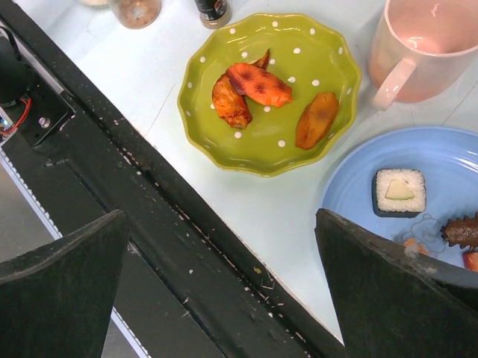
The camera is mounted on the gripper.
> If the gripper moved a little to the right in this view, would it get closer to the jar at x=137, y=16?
no
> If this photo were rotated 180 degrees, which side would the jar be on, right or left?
right
